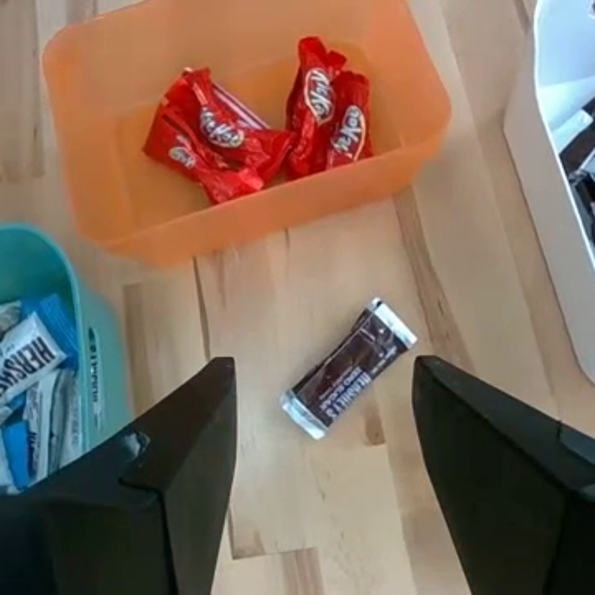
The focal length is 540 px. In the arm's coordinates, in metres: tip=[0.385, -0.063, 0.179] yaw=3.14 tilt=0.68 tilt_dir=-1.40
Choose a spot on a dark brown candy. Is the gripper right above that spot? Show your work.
Dark brown candy: at (349, 367)
Where the gripper would land: (358, 432)
Error right in the image ≈ -0.003 m
Error up in the image ≈ 0.031 m
Image right, in the arm's axes = (cos(yaw), sin(yaw)) = (cos(3.14), sin(3.14)) = (-1.000, 0.002)
Image up, in the arm's axes = (-sin(yaw), cos(yaw)) = (-0.002, -1.000)
Move = error right × image right + error up × image up = -0.003 × (-1.000, 0.002) + 0.031 × (-0.002, -1.000) = (0.003, -0.031) m
Target = tip + move = (0.385, -0.063) + (0.003, -0.031) = (0.388, -0.094) m
Distance to move = √(0.003² + (-0.031)²) = 0.031 m
Lined up (within 0.02 m)? 0.031 ≥ 0.02, so no
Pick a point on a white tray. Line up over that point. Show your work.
White tray: at (539, 149)
Where the gripper would land: (358, 432)
Error right in the image ≈ 0.093 m
Error up in the image ≈ 0.129 m
Image right, in the arm's axes = (cos(yaw), sin(yaw)) = (cos(3.14), sin(3.14)) = (-1.000, 0.002)
Image up, in the arm's axes = (-sin(yaw), cos(yaw)) = (-0.002, -1.000)
Move = error right × image right + error up × image up = 0.093 × (-1.000, 0.002) + 0.129 × (-0.002, -1.000) = (-0.093, -0.129) m
Target = tip + move = (0.385, -0.063) + (-0.093, -0.129) = (0.292, -0.192) m
Distance to move = √((-0.093)² + (-0.129)²) = 0.159 m
Already lined up (within 0.02 m)? 0.159 ≥ 0.02, so no
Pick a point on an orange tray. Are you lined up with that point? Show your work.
Orange tray: at (103, 75)
Where the gripper would land: (358, 432)
Error right in the image ≈ -0.136 m
Error up in the image ≈ 0.197 m
Image right, in the arm's axes = (cos(yaw), sin(yaw)) = (cos(3.14), sin(3.14)) = (-1.000, 0.002)
Image up, in the arm's axes = (-sin(yaw), cos(yaw)) = (-0.002, -1.000)
Move = error right × image right + error up × image up = -0.136 × (-1.000, 0.002) + 0.197 × (-0.002, -1.000) = (0.136, -0.197) m
Target = tip + move = (0.385, -0.063) + (0.136, -0.197) = (0.521, -0.260) m
Distance to move = √(0.136² + (-0.197)²) = 0.239 m
Lined up (within 0.02 m)? 0.239 ≥ 0.02, so no
